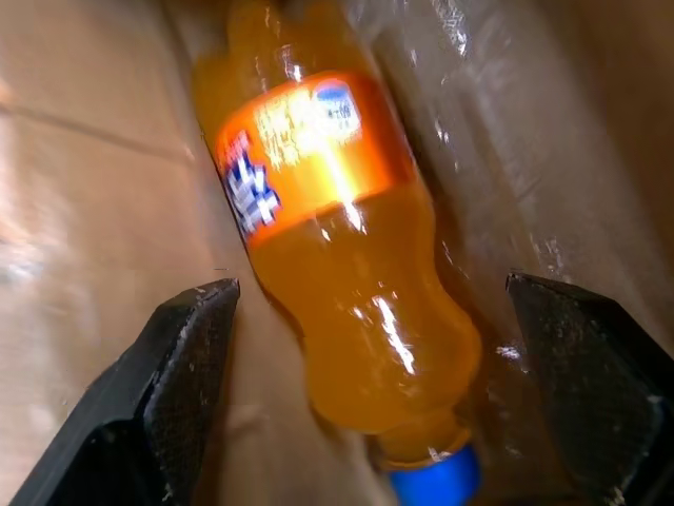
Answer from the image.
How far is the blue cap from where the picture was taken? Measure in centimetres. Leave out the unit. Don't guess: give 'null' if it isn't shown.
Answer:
11.4
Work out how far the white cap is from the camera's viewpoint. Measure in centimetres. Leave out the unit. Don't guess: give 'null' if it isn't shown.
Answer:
null
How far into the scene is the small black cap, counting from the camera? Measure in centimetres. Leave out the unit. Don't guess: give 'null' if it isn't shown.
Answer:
null
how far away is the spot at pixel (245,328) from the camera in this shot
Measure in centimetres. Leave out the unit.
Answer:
11.7
